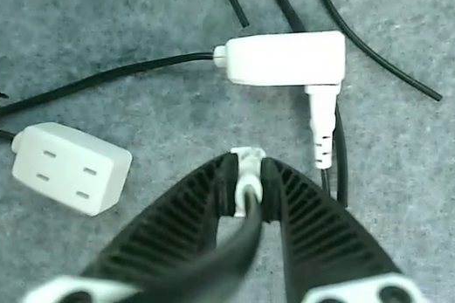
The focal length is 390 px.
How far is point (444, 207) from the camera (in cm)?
18.6
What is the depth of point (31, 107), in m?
0.199
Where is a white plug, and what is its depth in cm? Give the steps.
Location: (65, 163)
Endpoints: (12, 143), (123, 189)
Span in pixels = sqrt((123 - 12)^2 + (189 - 143)^2) = 120 px
Physical span: about 5.8 cm
Depth = focal length * physical span / span in pixels = 390 * 5.8 / 120 = 18.9 cm
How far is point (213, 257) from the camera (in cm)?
8.9
